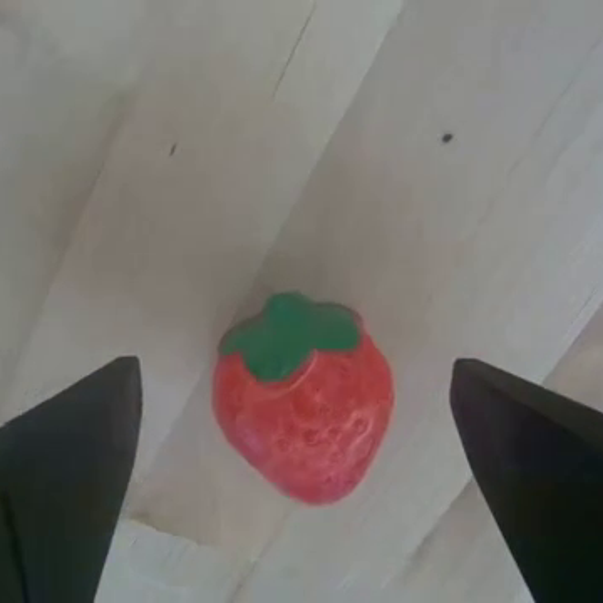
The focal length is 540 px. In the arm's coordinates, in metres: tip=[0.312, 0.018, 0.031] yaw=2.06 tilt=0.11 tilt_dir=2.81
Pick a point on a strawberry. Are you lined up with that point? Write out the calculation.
Strawberry: pixel (300, 374)
Spot straight below the gripper: (284, 384)
Gap right in the image ≈ 0.004 m
Gap up in the image ≈ 0.003 m
Image right, in the arm's axes = (cos(yaw), sin(yaw)) = (cos(2.06), sin(2.06)) = (-0.470, 0.883)
Image up, in the arm's axes = (-sin(yaw), cos(yaw)) = (-0.883, -0.470)
Move = gap right × image right + gap up × image up = 0.004 × (-0.470, 0.883) + 0.003 × (-0.883, -0.470) = (-0.005, 0.002) m
New position = tip + move = (0.312, 0.018) + (-0.005, 0.002) = (0.307, 0.020) m
Distance to move = √((-0.005)² + 0.002²) = 0.005 m
Lined up (within 0.02 m)? 0.005 < 0.02, so yes
